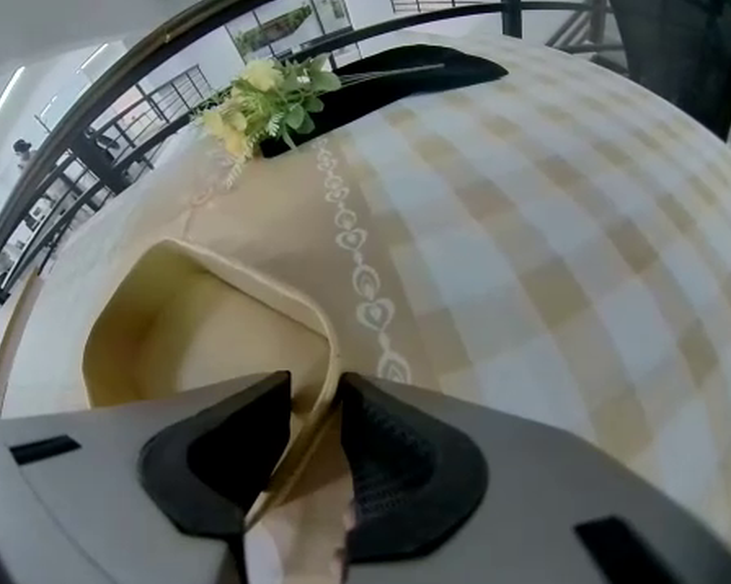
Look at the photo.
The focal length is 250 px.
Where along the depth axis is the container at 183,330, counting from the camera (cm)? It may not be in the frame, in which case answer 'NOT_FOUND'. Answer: The container at 183,330 sits 13.7 centimetres from the camera.
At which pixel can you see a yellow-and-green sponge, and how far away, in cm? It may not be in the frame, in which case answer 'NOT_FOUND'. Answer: NOT_FOUND
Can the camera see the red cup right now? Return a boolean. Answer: false
